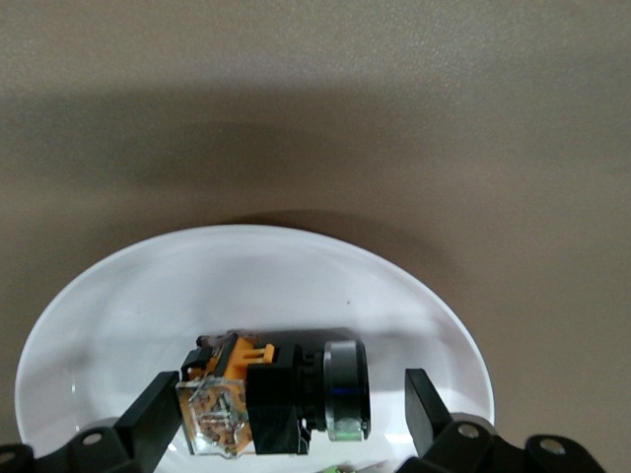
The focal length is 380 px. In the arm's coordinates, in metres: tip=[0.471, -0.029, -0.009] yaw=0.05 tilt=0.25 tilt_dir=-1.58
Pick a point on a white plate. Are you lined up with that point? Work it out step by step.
White plate: pixel (125, 322)
Where the gripper would land: (292, 376)
Offset right in the image ≈ -0.065 m
Offset up in the image ≈ 0.030 m
Image right, in the arm's axes = (cos(yaw), sin(yaw)) = (cos(0.05), sin(0.05)) = (0.999, 0.050)
Image up, in the arm's axes = (-sin(yaw), cos(yaw)) = (-0.050, 0.999)
Move = offset right × image right + offset up × image up = -0.065 × (0.999, 0.050) + 0.030 × (-0.050, 0.999) = (-0.066, 0.027) m
New position = tip + move = (0.471, -0.029) + (-0.066, 0.027) = (0.405, -0.002) m
Length of the move = √((-0.066)² + 0.027²) = 0.071 m
Lined up (within 0.02 m)? 0.071 ≥ 0.02, so no
